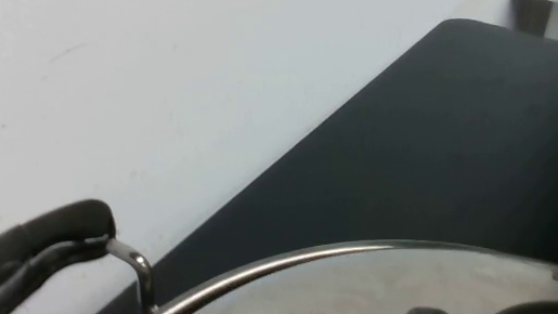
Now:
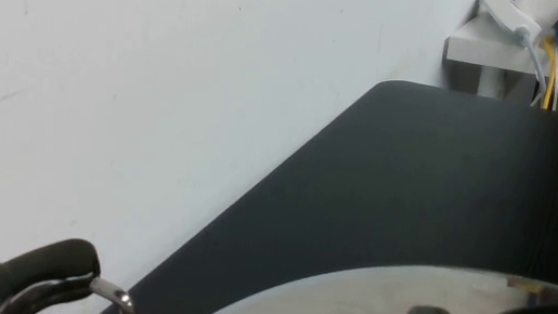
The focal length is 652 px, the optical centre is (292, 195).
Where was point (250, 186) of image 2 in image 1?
[305, 133]
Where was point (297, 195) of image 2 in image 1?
[352, 144]
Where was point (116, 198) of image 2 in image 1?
[173, 149]
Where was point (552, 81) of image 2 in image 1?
out of view
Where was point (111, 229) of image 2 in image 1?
[168, 178]
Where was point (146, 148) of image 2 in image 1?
[204, 98]
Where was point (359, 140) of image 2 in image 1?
[418, 85]
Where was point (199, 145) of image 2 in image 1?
[257, 93]
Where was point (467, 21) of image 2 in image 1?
out of view
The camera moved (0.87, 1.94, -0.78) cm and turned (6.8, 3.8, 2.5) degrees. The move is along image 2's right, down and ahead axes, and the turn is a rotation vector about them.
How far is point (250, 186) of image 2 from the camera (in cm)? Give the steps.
In image 1: (305, 133)
Lens distortion: small
With the camera's turn undone = (305, 133) rotated by (-6.8, -3.8, -2.5) degrees = (261, 211)
Parallax in y = 211 - 186 = 25 px
Pixels from centre = 211 - 195 = 16 px
Depth = (focal length × move down - pixels from centre × move ahead) / parallax = (652 × 1.94 - 16 × (-0.78)) / 25 = (1264.88 - (-12.48)) / 25 = 1277.36 / 25 = 51.1 cm
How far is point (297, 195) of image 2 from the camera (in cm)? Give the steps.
In image 1: (352, 144)
Lens distortion: small
With the camera's turn undone = (352, 144) rotated by (-6.8, -3.8, -2.5) degrees = (308, 220)
Parallax in y = 220 - 195 = 25 px
Pixels from centre = 220 - 195 = 25 px
Depth = (focal length × move down - pixels from centre × move ahead) / parallax = (652 × 1.94 - 25 × (-0.78)) / 25 = (1264.88 - (-19.5)) / 25 = 1284.38 / 25 = 51.4 cm
